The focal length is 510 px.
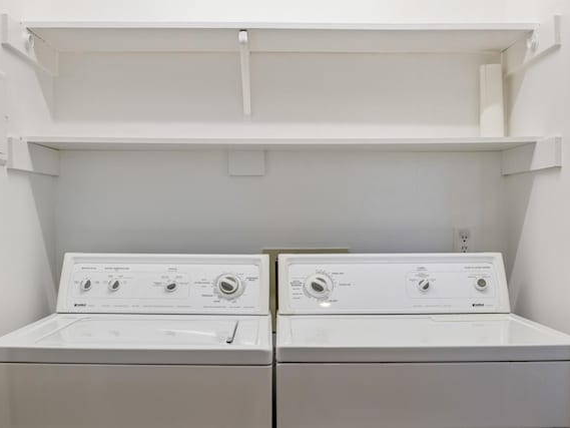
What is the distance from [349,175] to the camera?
179 cm

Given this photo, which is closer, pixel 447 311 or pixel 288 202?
pixel 447 311

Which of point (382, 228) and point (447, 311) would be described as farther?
point (382, 228)

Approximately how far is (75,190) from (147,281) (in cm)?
48

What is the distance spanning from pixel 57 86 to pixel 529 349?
5.41 ft

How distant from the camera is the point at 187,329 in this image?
1.35m

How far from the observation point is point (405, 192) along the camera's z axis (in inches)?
70.6

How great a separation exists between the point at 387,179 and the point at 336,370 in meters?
0.85

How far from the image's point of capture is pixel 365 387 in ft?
3.68

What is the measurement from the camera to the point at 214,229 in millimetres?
1778

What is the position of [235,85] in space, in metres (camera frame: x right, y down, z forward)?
(-0.17, -0.45, 1.78)

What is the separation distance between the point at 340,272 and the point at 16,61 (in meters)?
1.14

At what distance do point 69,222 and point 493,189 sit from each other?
1484 millimetres

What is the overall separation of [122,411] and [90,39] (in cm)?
113

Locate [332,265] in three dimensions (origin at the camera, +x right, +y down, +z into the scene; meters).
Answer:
(0.14, 0.16, 1.57)

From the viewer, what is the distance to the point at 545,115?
59.3 inches

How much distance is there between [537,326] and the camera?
1.37 meters

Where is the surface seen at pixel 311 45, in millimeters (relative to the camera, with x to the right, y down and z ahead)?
(85, -550, 1674)

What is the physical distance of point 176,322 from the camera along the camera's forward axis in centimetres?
143

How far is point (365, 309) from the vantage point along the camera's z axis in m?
1.51
